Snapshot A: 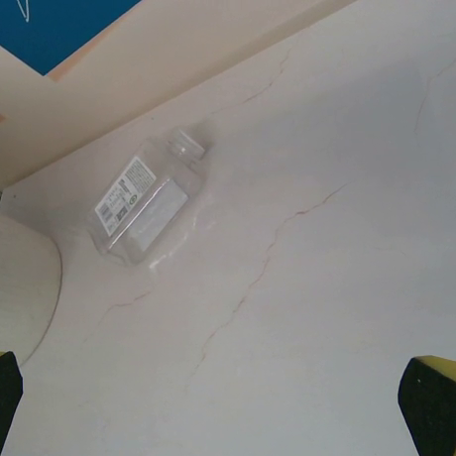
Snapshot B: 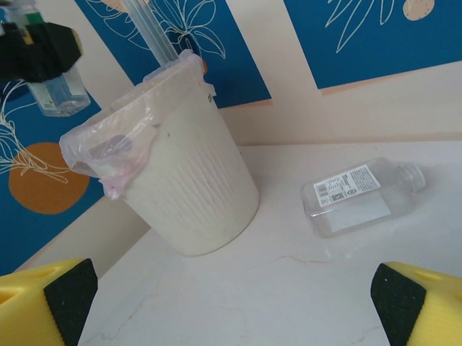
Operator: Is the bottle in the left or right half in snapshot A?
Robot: Left
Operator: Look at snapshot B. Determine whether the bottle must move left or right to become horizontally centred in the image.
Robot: Left
